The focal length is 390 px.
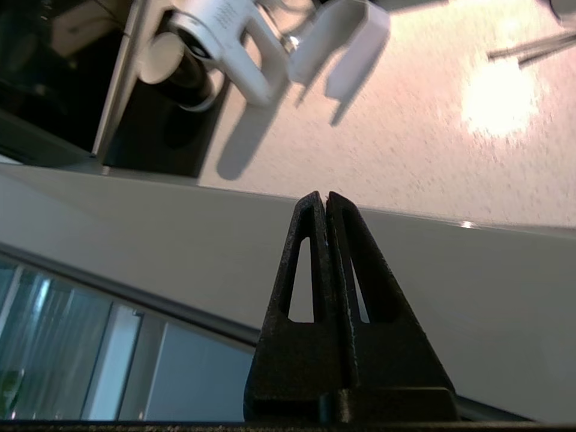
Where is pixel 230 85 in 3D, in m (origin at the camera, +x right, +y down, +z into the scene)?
(-0.101, -0.229, 0.686)

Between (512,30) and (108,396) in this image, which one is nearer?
(512,30)

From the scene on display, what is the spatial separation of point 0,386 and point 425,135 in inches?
25.95

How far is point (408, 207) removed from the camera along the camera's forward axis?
47.5 cm

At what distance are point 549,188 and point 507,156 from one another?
5.7cm

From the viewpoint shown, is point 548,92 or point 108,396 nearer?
point 548,92

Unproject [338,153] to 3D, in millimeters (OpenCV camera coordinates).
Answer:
(69, -88, 547)

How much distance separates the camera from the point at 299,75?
592 mm

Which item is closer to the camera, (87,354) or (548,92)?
(548,92)

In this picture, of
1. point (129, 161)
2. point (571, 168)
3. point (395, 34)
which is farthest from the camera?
point (129, 161)

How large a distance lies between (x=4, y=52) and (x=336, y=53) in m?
0.53

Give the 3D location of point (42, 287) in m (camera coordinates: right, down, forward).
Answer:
(-0.361, 0.105, 0.575)

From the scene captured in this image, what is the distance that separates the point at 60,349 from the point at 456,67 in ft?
2.30

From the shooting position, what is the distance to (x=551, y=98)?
0.44 metres

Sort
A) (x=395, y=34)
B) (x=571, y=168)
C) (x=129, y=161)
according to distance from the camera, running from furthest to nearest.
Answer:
(x=129, y=161) > (x=395, y=34) > (x=571, y=168)

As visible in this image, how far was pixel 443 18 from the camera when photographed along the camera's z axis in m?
0.53

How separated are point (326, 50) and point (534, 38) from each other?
271 millimetres

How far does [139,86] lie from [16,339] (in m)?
0.51

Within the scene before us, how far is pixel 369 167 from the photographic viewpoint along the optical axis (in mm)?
518

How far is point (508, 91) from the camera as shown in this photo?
0.46m

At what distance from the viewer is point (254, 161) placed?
2.016 feet

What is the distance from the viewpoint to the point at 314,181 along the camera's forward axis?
55.1 cm

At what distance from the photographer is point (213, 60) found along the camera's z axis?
526mm
